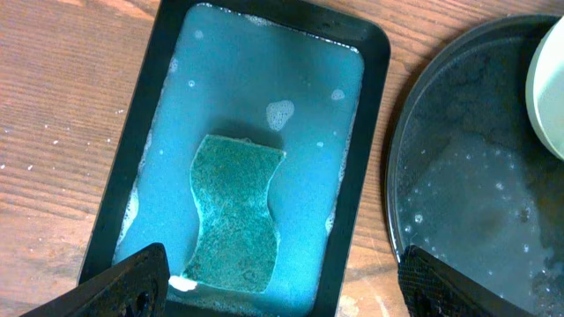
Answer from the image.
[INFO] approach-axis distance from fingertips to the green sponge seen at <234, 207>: 12.9 cm
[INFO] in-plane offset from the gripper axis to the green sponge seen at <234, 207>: left 4.2 cm, down 7.1 cm
